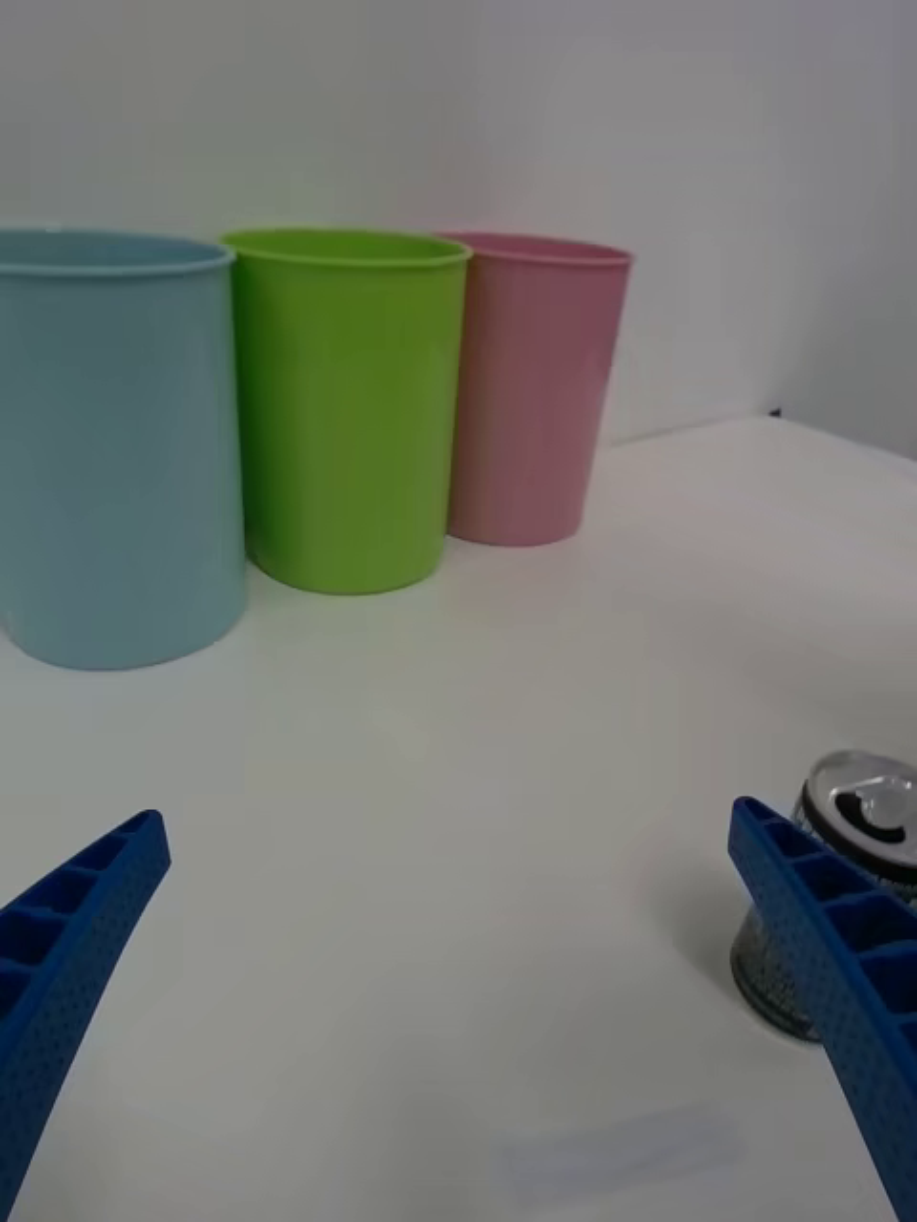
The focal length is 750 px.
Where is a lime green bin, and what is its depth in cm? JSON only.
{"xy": [348, 375], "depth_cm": 45.2}
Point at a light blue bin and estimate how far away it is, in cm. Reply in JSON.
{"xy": [123, 493], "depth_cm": 39.4}
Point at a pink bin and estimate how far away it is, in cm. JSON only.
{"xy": [539, 337], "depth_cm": 53.3}
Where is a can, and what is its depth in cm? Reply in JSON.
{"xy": [870, 812], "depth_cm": 24.8}
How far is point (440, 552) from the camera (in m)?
0.582
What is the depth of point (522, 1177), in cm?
23.7
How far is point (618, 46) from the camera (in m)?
0.622
